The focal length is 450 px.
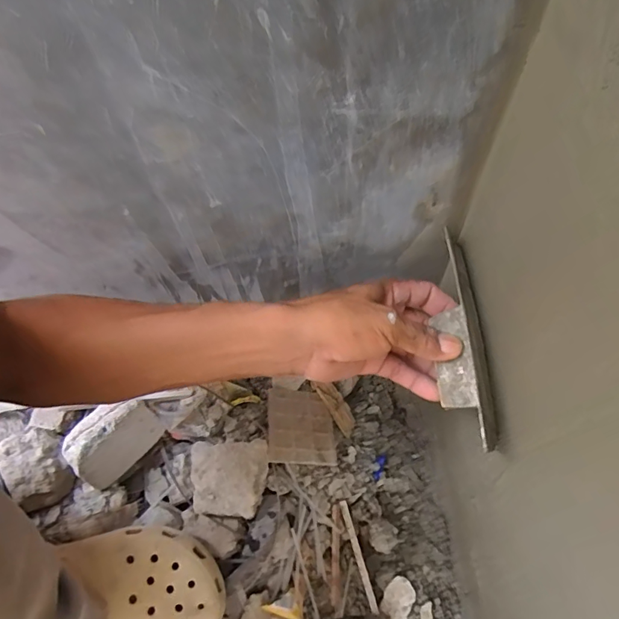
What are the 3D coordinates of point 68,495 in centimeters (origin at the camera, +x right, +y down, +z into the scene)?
(-27.8, 21.4, 51.6)

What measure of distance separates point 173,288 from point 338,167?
199mm

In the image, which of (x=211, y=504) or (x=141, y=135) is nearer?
(x=141, y=135)

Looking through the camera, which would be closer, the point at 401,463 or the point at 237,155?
the point at 237,155

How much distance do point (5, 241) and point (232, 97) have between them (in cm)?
21.0

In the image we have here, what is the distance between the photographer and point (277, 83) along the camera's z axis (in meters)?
0.242

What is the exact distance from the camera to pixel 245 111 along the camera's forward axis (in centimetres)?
25.5

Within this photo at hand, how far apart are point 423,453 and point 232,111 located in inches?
19.52

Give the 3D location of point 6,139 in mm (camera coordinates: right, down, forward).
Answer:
(-171, -96, 253)

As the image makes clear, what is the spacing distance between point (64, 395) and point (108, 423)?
16.9 cm

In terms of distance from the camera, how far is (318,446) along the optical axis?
1.799 ft

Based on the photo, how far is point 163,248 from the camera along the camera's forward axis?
1.172ft

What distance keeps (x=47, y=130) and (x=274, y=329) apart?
0.581 ft

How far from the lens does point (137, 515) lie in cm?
52.9

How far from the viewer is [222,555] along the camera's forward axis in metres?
0.510

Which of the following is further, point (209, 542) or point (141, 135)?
point (209, 542)

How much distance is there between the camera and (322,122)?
10.45 inches

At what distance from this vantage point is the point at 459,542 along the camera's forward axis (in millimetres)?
535

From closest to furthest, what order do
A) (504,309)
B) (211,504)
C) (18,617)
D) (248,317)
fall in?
1. (18,617)
2. (248,317)
3. (504,309)
4. (211,504)

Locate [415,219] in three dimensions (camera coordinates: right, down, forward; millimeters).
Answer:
(84, -72, 358)

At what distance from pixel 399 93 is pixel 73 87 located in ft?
0.568

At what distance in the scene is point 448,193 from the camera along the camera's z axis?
1.100 ft

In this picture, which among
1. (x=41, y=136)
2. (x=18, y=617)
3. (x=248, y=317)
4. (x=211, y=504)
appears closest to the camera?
(x=18, y=617)
